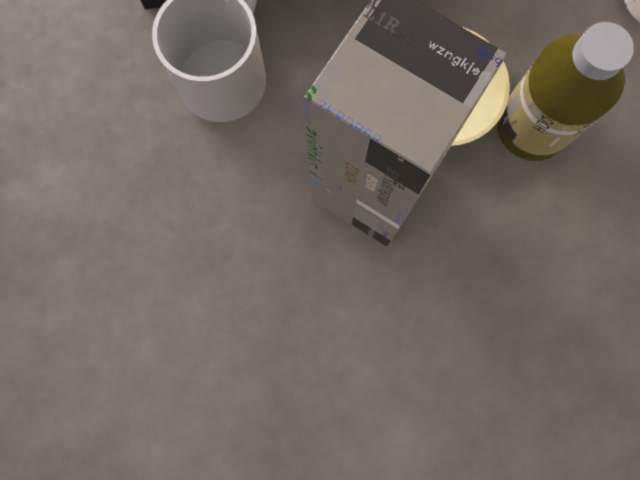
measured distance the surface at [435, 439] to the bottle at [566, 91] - 252 millimetres
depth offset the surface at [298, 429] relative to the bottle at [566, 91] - 65 millimetres
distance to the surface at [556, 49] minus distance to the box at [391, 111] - 108 millimetres
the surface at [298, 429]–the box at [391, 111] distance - 260 millimetres
